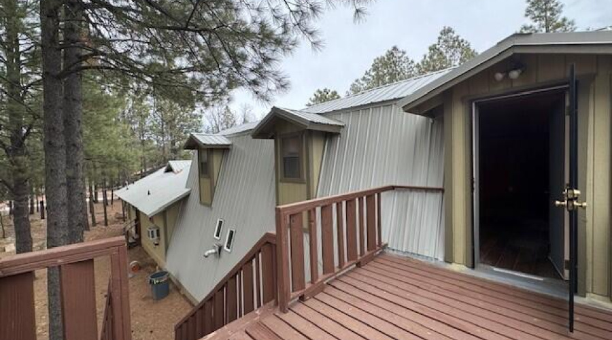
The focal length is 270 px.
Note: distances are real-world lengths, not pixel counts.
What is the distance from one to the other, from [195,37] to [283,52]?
4.26ft

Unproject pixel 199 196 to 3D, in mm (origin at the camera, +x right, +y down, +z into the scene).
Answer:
(-3699, 934, 9555)

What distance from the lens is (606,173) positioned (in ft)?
8.32

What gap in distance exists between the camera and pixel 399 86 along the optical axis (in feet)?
19.0

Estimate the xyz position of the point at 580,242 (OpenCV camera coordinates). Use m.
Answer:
(2.64, 0.70, 2.64)

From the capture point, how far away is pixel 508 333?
2.18 meters

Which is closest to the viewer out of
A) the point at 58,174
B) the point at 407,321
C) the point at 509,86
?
the point at 407,321

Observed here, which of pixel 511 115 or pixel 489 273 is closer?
pixel 489 273

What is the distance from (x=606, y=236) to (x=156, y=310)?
948 cm

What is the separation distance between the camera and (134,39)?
3844mm

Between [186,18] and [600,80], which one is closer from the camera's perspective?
[600,80]

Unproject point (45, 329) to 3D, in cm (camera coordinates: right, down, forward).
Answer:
(-685, 419, 722)

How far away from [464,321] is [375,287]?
0.87 m

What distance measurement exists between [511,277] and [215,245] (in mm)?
6835

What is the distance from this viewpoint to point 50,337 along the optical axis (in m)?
4.48

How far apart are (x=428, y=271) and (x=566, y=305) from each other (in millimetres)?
1234

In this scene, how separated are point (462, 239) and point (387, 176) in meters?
1.53

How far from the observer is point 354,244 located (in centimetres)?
348

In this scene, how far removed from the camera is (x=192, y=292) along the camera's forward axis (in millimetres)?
8180

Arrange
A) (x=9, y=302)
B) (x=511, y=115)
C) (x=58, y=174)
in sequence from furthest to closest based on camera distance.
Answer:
(x=511, y=115) → (x=58, y=174) → (x=9, y=302)

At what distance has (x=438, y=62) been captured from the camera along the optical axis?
55.3 feet

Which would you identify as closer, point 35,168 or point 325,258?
point 325,258

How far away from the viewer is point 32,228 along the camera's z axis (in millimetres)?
16188
